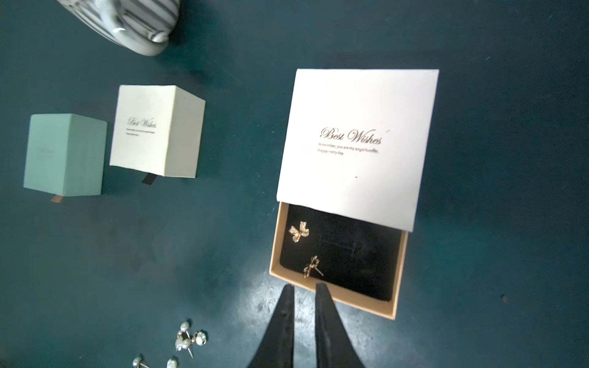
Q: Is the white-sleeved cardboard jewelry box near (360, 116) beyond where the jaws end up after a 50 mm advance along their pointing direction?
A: Yep.
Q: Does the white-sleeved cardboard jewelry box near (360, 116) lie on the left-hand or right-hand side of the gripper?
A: right
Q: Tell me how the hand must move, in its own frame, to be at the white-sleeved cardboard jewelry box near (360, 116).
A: 39 mm to the right, 62 mm up and 82 mm forward.
